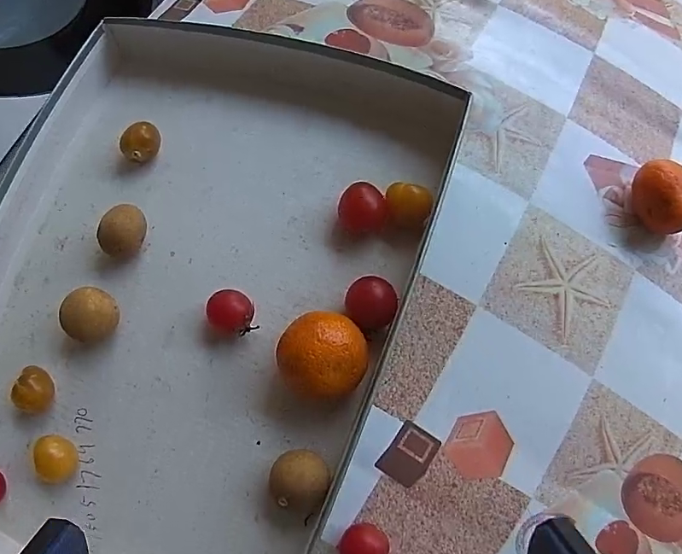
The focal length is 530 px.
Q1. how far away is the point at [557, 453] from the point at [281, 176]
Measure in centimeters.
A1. about 18.5 cm

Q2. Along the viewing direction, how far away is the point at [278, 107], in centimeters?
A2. about 26.7 cm

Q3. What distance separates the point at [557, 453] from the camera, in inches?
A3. about 8.5 in

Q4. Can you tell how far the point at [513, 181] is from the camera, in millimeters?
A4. about 256 mm

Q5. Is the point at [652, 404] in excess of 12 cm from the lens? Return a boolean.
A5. true

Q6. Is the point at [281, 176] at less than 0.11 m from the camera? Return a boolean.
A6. false

